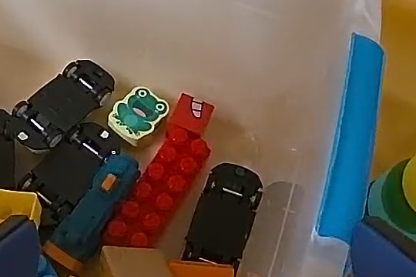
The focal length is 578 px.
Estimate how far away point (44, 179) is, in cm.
27.6
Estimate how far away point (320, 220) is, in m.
0.15
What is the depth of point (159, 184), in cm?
28.4
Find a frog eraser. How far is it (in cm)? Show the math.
Pixel: (136, 110)
Edges: (119, 99), (156, 129)
Size in pixels = √((156 - 119)² + (129 - 99)²) = 48 px
Real size ≈ 2.5 cm
Depth = focal length × real size / size in pixels = 578 × 2.5 / 48 = 30.1 cm
